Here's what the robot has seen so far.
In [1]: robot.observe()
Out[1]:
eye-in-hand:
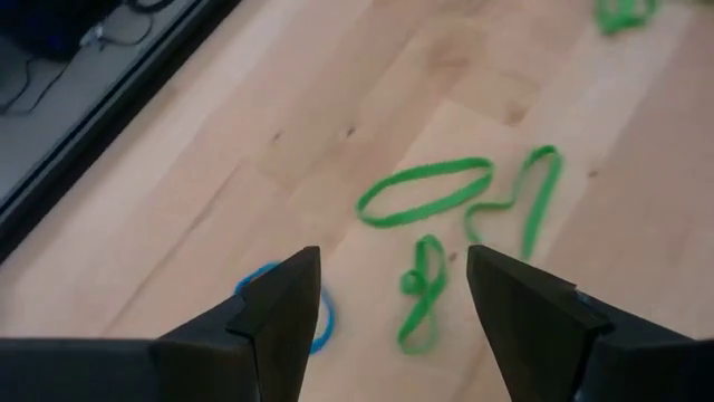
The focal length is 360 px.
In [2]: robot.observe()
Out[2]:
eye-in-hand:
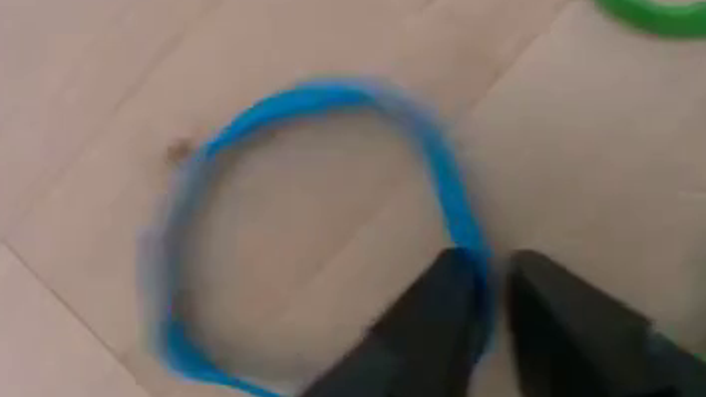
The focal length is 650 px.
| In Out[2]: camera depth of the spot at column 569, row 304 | 0.081m |
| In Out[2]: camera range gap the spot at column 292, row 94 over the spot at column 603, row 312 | 0.032m |
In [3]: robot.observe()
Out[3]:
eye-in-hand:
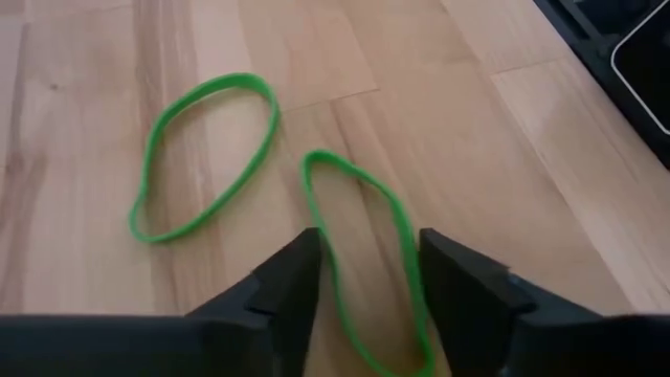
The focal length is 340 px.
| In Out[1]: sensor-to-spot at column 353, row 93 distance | 0.249m |
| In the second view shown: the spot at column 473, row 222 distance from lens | 0.104m |
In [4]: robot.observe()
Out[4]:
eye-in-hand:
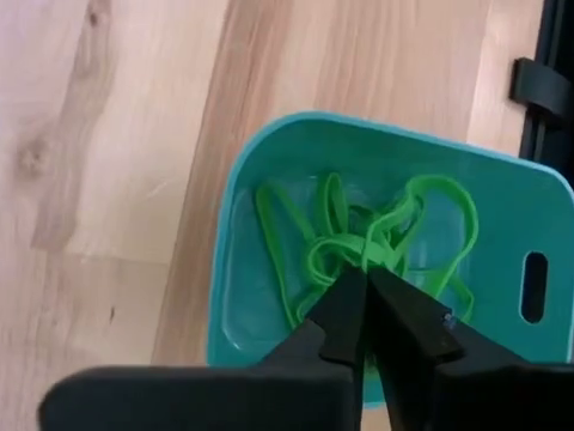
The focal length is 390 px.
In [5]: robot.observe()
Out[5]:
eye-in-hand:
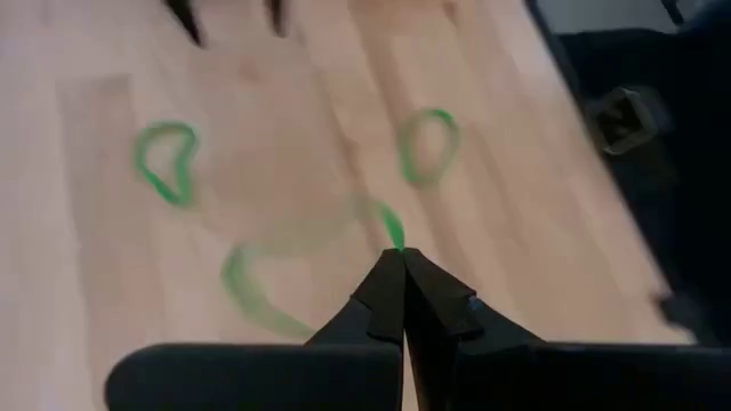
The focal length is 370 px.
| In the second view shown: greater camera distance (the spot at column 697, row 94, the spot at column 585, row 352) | the spot at column 697, row 94 |
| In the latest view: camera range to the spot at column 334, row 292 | 0.250m |
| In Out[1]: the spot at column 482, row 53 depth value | 0.237m |
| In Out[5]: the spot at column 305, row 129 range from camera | 0.281m |
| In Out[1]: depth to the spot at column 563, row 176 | 0.195m |
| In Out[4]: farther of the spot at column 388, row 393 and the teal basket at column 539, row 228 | the teal basket at column 539, row 228 |
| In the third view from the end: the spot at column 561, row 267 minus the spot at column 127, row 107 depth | -0.021m |
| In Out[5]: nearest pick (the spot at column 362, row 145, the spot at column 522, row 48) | the spot at column 362, row 145 |
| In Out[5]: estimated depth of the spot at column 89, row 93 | 0.259m |
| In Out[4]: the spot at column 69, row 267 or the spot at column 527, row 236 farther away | the spot at column 527, row 236 |
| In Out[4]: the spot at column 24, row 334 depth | 0.145m |
